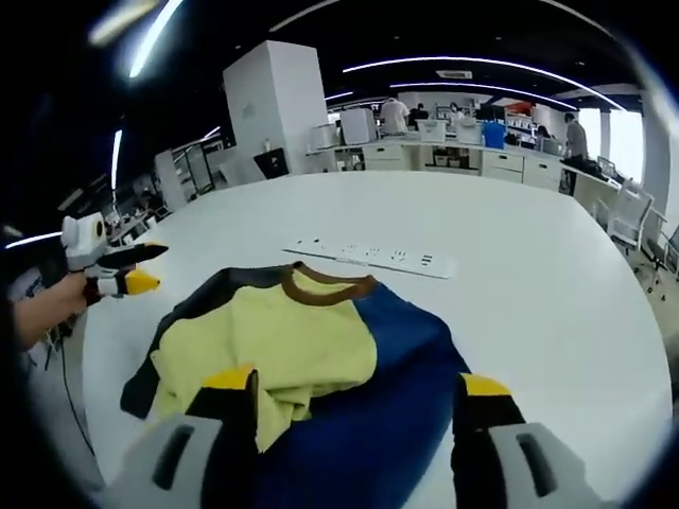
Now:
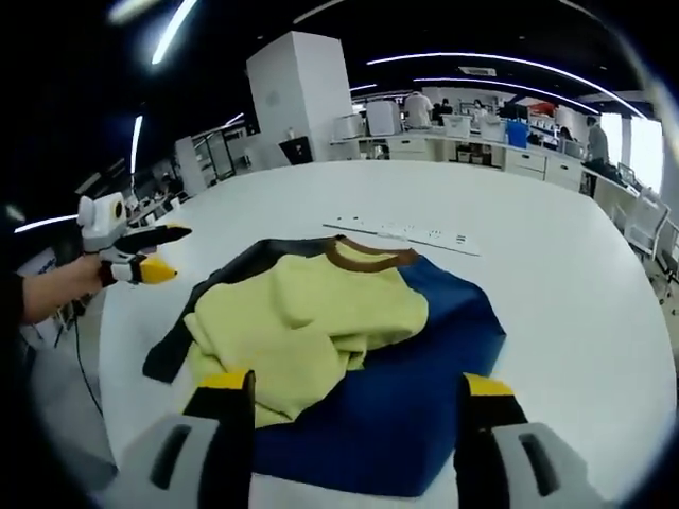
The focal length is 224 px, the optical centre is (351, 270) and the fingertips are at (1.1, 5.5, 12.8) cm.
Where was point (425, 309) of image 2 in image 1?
[374, 354]
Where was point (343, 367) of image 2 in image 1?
[287, 418]
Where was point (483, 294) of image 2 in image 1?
[445, 329]
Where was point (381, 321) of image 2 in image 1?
[326, 370]
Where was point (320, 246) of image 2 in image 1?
[278, 275]
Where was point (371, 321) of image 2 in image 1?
[316, 370]
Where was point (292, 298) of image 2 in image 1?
[243, 339]
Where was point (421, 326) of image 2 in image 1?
[370, 374]
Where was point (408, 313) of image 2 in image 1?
[355, 361]
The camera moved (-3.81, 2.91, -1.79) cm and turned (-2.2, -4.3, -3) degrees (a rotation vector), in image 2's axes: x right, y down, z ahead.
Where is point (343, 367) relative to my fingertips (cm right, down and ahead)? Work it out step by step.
Match in image 1: (287, 418)
Lens distortion: too large to triangulate
Depth by eye ~ 16.3 cm
Right of the camera ~ -0.7 cm
Down from the camera ~ 7.6 cm
From the fingertips = (right, down, depth) - fingertips = (-0.7, 7.6, 16.3) - (1.1, 5.5, 12.8) = (-1.8, 2.1, 3.5) cm
Between the fingers? no
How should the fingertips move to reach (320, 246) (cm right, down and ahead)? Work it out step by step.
Match in image 1: (278, 275)
Lens distortion: too large to triangulate
Depth by eye ~ 35.6 cm
Right of the camera = (x - centre x) * depth / focal length = (320 - 351) * 35.6 / 224 = -4.9 cm
Down from the camera = (y - centre y) * depth / focal length = (246 - 270) * 35.6 / 224 = -3.8 cm
From the fingertips = (right, down, depth) - fingertips = (-4.9, -3.8, 35.6) - (1.1, 5.5, 12.8) = (-6.0, -9.3, 22.8) cm
Between the fingers? no
